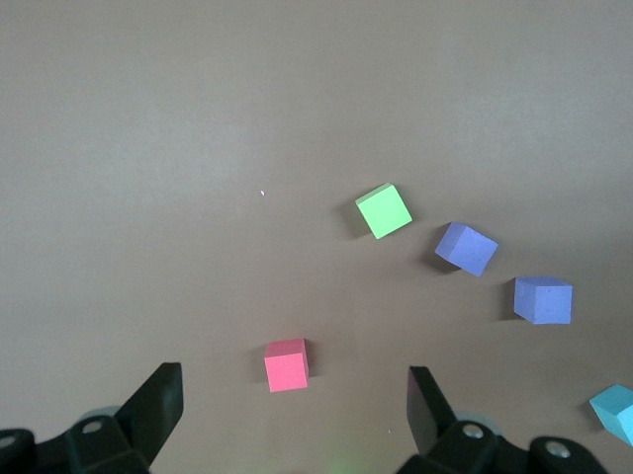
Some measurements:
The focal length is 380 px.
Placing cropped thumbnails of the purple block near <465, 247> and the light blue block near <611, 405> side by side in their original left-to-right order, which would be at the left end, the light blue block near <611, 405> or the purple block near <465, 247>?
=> the purple block
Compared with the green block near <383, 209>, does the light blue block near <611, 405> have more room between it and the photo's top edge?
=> yes
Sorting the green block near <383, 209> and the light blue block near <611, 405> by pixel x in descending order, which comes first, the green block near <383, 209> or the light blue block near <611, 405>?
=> the light blue block
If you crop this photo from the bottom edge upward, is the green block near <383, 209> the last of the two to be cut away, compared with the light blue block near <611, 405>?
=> yes
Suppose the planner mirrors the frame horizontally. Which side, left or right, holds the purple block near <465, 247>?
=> left
